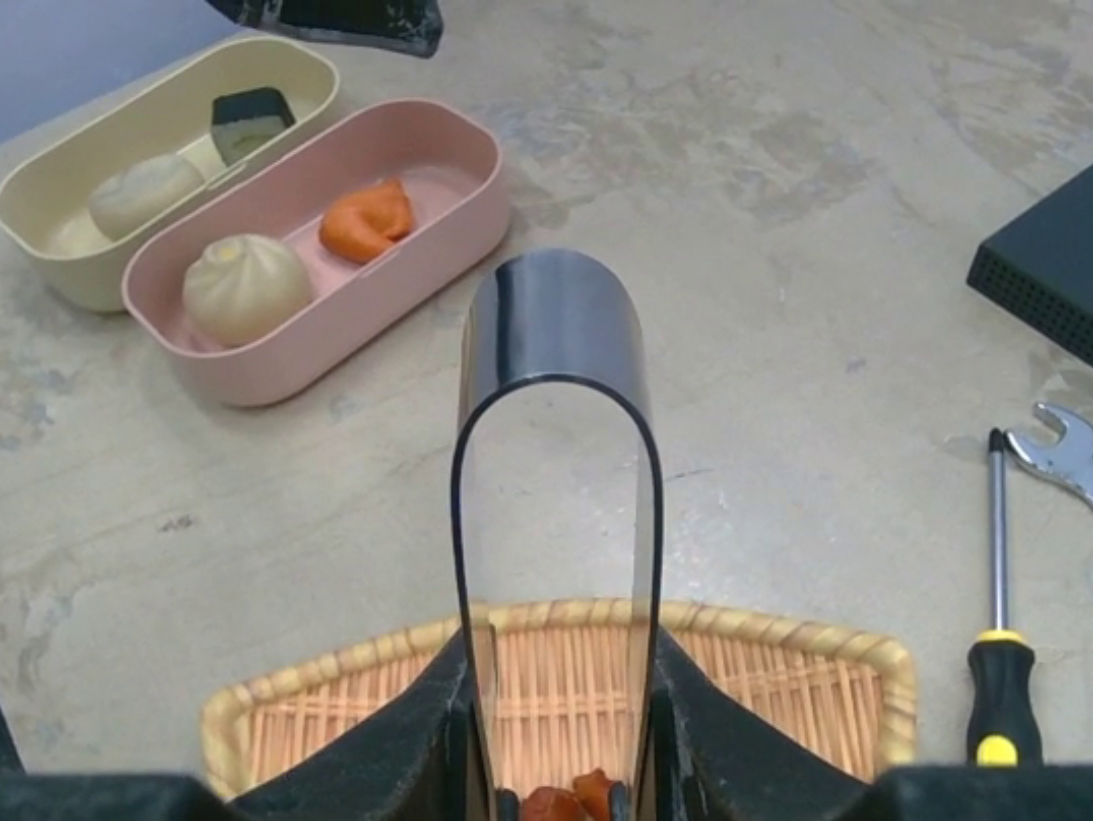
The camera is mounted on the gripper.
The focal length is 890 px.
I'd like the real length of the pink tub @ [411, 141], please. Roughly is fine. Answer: Somewhere around 190 millimetres.
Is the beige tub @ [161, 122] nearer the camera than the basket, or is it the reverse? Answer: It looks like the basket is nearer.
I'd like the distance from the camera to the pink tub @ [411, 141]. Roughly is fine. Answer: That's 473 millimetres.
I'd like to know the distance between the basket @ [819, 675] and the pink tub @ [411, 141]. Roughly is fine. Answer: Roughly 354 millimetres in a straight line.
